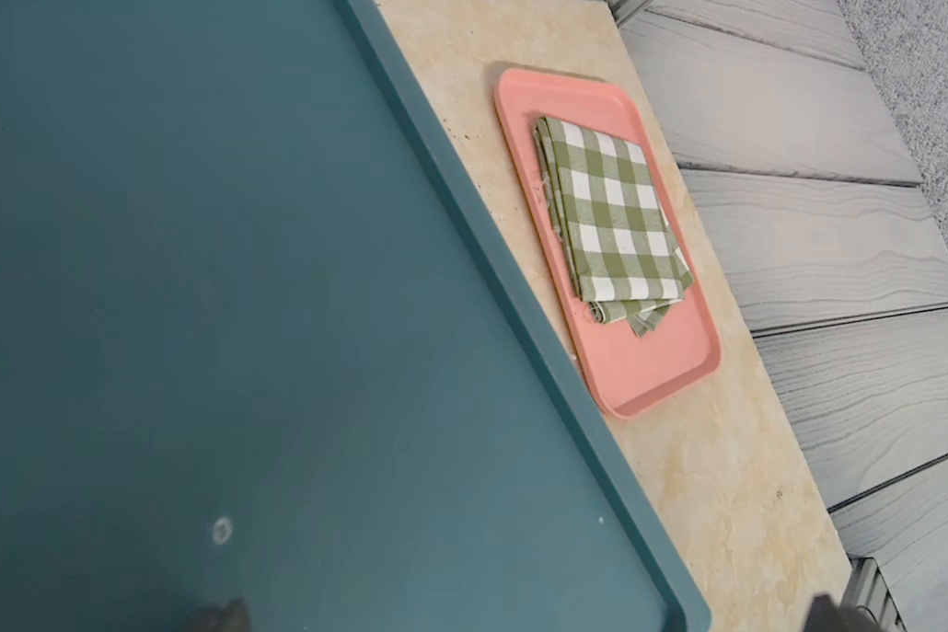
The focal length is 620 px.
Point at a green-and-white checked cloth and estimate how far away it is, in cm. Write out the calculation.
Location: (619, 245)
Edge pixels: (569, 122), (651, 329)
Size in pixels = √((651 − 569)² + (329 − 122)²) = 223 px
True size ≈ 19.7 cm
Distance from the camera = focal length × true size ÷ size in pixels = 620 × 19.7 ÷ 223 = 54.8 cm
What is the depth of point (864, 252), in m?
0.689
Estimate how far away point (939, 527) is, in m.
0.708
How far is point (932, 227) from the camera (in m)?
0.647
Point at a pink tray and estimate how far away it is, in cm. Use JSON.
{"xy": [638, 371], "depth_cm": 55.8}
